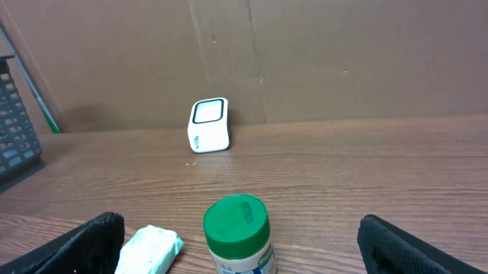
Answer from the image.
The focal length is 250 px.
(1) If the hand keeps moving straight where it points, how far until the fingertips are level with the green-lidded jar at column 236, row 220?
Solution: Around 0.113 m to go.
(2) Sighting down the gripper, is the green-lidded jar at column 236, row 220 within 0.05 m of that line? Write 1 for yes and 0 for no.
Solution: 0
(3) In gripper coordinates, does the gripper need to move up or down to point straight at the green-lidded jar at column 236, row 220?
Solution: Move the gripper down.
